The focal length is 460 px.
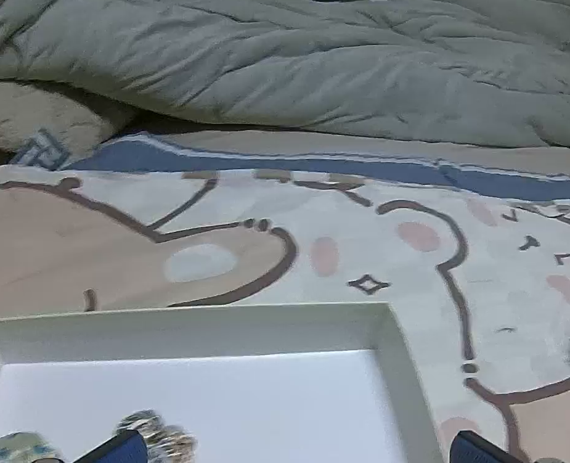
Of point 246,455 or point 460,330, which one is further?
point 460,330

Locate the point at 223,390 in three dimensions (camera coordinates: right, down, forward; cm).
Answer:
(-4.3, 11.0, 30.6)

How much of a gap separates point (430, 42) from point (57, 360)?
79.7cm

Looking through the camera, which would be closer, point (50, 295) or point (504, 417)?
point (504, 417)

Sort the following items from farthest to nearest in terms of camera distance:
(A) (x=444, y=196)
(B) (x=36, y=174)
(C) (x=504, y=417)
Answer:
1. (A) (x=444, y=196)
2. (B) (x=36, y=174)
3. (C) (x=504, y=417)

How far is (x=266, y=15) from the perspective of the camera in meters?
0.716

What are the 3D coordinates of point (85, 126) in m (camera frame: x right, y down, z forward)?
(-0.271, -0.155, 0.587)

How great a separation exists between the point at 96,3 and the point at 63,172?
276 mm

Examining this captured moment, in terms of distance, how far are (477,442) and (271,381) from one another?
216 mm

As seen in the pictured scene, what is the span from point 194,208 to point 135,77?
23.6 centimetres

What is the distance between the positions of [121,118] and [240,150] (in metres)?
0.199

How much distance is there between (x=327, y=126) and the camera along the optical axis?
66.1 centimetres

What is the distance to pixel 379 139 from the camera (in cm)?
68.2

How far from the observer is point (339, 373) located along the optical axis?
32.4cm

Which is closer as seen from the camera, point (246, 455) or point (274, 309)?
point (246, 455)

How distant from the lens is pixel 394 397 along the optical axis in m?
0.299

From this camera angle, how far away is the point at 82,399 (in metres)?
0.292

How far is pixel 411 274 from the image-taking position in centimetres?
41.3

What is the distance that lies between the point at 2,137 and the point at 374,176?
0.465 m

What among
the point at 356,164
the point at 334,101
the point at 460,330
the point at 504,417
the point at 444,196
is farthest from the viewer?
the point at 334,101

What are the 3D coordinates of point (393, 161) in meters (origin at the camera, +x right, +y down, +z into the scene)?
(0.140, -0.095, 0.593)

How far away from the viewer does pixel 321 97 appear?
0.643 meters

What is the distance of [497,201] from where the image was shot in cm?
51.5
